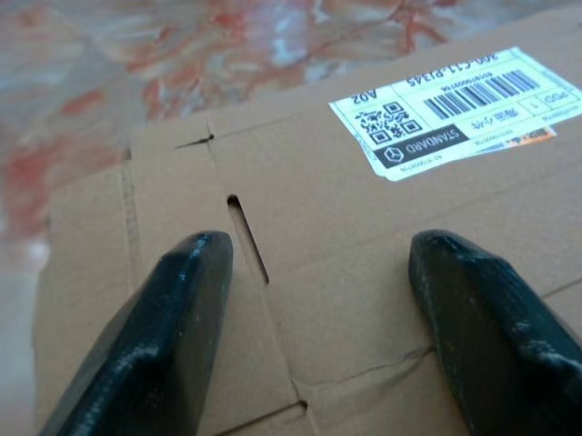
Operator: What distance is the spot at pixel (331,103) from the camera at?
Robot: 154 millimetres or so.
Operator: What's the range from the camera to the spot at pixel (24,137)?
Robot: 162 millimetres, roughly.
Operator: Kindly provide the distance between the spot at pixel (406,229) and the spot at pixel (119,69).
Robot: About 173 millimetres apart.
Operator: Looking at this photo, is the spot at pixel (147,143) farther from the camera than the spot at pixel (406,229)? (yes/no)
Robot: yes
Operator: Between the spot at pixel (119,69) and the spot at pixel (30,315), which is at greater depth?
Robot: The spot at pixel (119,69) is further.
